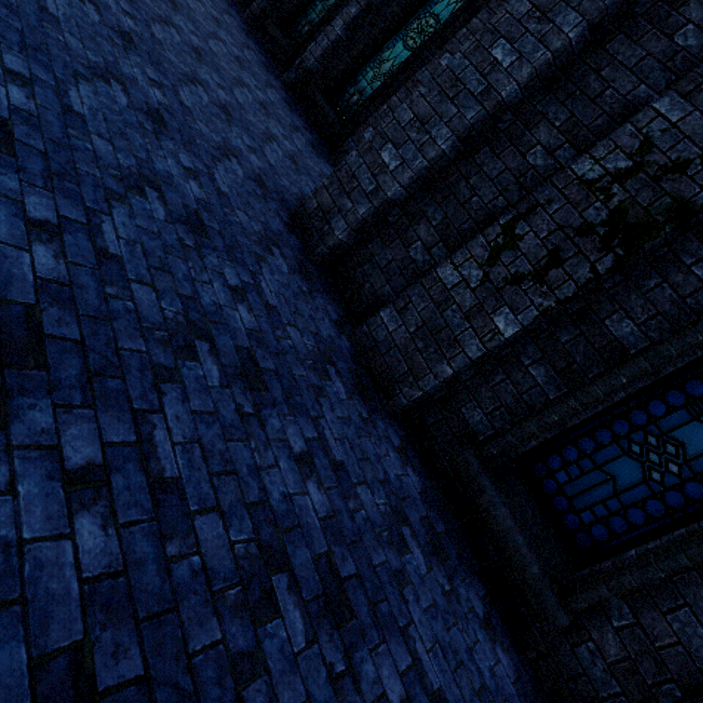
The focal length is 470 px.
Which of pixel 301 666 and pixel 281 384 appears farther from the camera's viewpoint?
pixel 281 384

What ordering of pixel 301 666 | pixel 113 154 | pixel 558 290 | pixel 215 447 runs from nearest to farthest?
pixel 301 666
pixel 215 447
pixel 113 154
pixel 558 290

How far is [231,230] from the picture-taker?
14.5 feet

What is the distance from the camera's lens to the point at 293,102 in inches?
420

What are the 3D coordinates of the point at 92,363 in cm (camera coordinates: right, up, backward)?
(-130, -5, -237)

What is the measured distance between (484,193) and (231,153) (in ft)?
9.98

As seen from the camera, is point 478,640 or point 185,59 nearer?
point 478,640

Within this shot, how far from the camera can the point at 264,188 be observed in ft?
18.9

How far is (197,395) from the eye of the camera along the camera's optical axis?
2.82 metres

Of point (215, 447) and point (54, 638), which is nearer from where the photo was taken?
point (54, 638)

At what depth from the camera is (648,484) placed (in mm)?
4201

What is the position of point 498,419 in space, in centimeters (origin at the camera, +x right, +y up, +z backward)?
(137, -62, -450)

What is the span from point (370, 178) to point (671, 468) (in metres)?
4.05

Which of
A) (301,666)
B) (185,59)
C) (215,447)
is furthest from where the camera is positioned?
(185,59)

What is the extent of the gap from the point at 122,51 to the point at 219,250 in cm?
280

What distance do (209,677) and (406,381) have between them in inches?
124

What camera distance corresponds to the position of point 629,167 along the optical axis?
3.90 m

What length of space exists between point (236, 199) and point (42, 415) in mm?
3462

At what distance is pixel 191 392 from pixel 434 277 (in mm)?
2797

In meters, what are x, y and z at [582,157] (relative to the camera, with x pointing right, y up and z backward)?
(2.04, 1.73, -4.13)

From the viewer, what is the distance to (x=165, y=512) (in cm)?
223

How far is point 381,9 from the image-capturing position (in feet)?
33.1

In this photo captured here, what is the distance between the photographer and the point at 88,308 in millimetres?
2540
